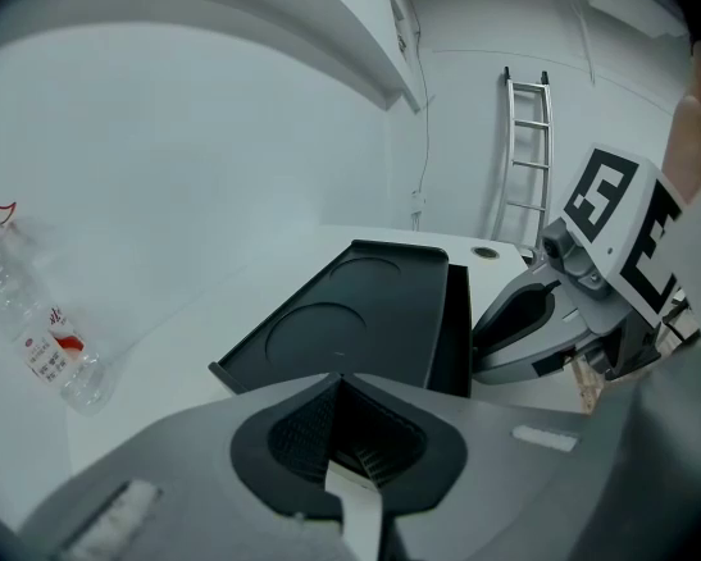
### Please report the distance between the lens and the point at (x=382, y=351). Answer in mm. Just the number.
131

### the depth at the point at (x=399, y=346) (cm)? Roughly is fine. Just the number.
13

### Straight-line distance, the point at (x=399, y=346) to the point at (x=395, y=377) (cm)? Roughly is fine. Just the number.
2

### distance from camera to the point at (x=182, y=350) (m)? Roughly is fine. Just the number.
0.21

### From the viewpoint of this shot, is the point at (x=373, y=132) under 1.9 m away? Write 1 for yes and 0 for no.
1

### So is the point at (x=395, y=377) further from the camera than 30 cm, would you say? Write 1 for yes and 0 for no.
0

